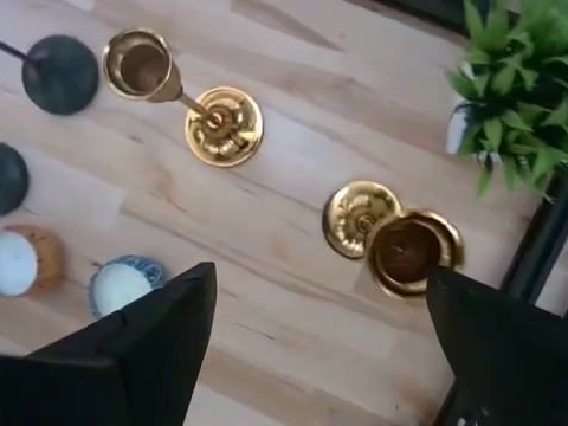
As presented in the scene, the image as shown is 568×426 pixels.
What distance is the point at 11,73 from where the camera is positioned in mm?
344

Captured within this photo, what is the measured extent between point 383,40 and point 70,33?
0.270 m

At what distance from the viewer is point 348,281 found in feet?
1.020

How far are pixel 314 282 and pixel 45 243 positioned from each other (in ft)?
0.751

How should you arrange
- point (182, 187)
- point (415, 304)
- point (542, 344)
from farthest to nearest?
point (182, 187), point (415, 304), point (542, 344)

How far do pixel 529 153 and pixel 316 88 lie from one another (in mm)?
168

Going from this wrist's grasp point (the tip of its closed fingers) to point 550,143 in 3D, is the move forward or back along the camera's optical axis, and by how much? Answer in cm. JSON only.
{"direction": "forward", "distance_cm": 7.7}

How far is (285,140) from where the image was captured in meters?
0.315

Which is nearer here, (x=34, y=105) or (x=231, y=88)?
(x=231, y=88)

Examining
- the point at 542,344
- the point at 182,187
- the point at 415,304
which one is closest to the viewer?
the point at 542,344

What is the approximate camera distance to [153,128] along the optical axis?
0.329 m

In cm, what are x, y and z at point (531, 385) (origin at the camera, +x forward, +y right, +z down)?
(6.6, 4.3, 3.0)

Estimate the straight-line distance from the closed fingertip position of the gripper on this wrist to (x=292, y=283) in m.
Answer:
0.212

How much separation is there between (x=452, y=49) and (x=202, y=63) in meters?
0.202

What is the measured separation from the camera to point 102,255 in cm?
33.9

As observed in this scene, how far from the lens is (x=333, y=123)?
310mm

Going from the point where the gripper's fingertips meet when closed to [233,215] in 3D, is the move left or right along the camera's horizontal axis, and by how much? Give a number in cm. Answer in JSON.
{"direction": "left", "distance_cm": 5.4}

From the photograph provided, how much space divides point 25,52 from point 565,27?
1.313 ft

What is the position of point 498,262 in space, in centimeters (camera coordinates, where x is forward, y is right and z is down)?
(29.6, 16.8, 3.8)

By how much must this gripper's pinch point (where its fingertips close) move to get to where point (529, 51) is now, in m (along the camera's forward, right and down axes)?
(0.065, 0.102, -0.094)

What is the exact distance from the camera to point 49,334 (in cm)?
34.9

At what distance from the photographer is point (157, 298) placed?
8.0 centimetres

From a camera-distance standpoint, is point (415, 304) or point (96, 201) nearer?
point (415, 304)

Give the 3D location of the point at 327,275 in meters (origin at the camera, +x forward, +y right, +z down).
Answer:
(0.313, 0.035, 0.051)

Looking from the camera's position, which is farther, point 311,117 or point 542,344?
point 311,117

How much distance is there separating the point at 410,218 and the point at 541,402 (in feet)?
0.811

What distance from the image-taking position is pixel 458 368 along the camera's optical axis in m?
0.089
